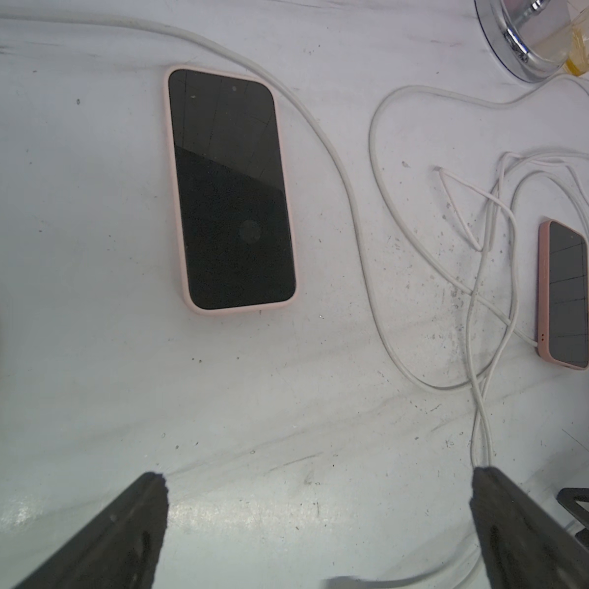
The left/right gap between the gripper fingers and the pink-cased phone at pixel (168,117) measures 3.2 inches to the left.
Projected onto the approach axis, the distance from the fingertips to the pink-cased phone at pixel (168,117) comes to 6.4 inches.
In the gripper frame, the vertical correction needed to align with the pink-cased phone at pixel (168,117) is 3.4 inches up.
